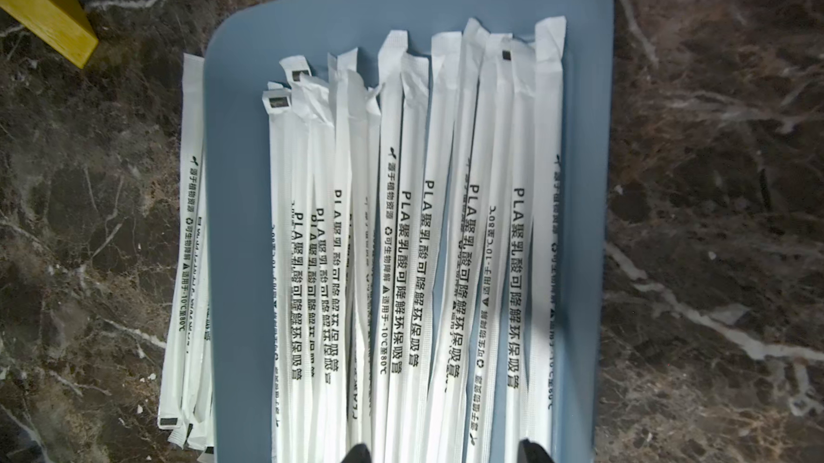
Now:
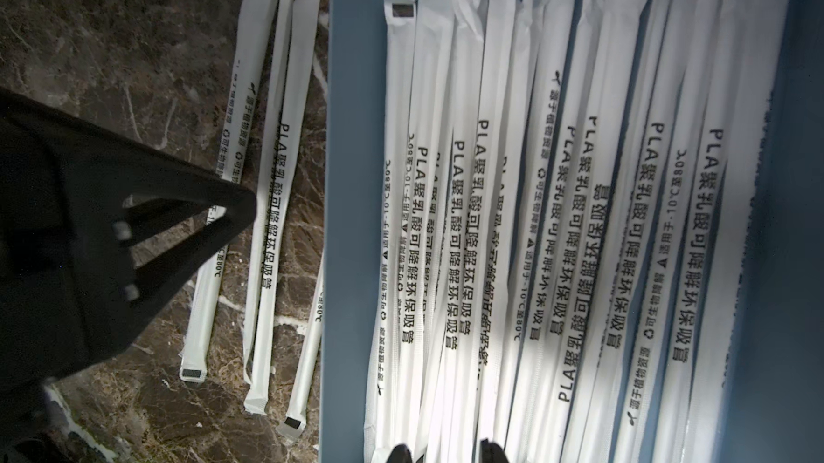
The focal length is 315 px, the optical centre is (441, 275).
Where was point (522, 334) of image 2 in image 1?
[388, 368]
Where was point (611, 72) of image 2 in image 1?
[435, 145]
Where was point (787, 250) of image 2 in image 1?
[573, 289]
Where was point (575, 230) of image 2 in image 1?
[421, 275]
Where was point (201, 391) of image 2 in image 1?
[149, 427]
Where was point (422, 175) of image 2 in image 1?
[299, 236]
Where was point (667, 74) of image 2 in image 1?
[477, 145]
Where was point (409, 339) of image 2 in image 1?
[298, 376]
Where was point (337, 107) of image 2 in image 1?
[212, 191]
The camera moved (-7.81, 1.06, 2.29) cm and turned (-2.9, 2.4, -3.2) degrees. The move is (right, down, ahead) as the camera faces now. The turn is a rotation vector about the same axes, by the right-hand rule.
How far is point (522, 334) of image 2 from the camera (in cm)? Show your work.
Same point in image 1: (388, 368)
Lens distortion: small
Corrected for the turn = (388, 368) rotated by (2.9, -2.4, 3.2) degrees = (370, 348)
Disparity in x = 370 − 522 = -152 px
Pixels from centre = 370 − 441 = -71 px
Depth = (focal length × move right − pixels from centre × move ahead) / disparity = (315 × (-7.81) − (-71) × 2.29) / (-152) = (-2460.15 − (-162.59)) / (-152) = -2297.56 / (-152) = 15.1 cm
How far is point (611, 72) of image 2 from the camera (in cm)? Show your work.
Same point in image 1: (435, 145)
Lens distortion: small, but non-square pixels can throw off triangulation
Depth ≈ 13.3 cm
